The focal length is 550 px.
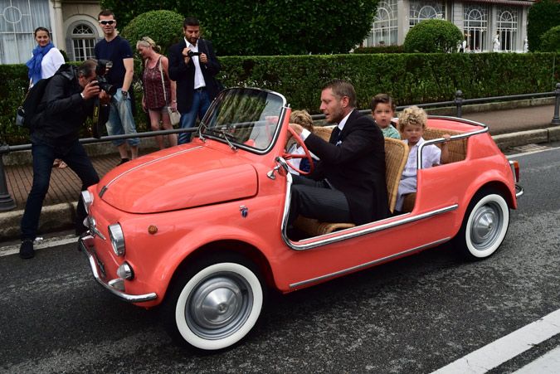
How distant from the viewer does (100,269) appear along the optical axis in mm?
3510

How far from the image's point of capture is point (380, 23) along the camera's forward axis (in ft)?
116

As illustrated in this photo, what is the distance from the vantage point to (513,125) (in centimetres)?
1195

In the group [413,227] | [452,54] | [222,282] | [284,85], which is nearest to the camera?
[222,282]

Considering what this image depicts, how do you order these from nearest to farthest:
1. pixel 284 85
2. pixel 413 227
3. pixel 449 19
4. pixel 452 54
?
pixel 413 227 < pixel 284 85 < pixel 452 54 < pixel 449 19

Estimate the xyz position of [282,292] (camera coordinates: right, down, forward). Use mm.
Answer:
(16, 684, 3562)

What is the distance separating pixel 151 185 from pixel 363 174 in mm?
1512

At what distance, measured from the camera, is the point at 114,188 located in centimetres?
352

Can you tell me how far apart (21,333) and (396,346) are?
242cm

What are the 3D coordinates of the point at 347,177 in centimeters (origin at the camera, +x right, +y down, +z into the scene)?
(49, -7, 399)

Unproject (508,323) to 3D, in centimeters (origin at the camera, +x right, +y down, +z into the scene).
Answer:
(149, 88, 356)

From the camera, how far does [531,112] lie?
14625 mm

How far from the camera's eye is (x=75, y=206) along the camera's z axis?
6023 mm

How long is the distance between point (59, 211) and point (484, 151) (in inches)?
170

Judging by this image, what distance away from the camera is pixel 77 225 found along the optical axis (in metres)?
5.38

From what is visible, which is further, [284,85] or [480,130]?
[284,85]

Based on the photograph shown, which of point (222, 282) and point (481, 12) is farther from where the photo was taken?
point (481, 12)

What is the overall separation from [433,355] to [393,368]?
286 mm

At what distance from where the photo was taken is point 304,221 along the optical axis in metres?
3.94

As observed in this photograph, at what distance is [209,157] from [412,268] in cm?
199

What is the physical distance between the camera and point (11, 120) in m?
8.85

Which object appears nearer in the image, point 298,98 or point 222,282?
point 222,282

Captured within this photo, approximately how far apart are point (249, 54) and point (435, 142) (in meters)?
8.45
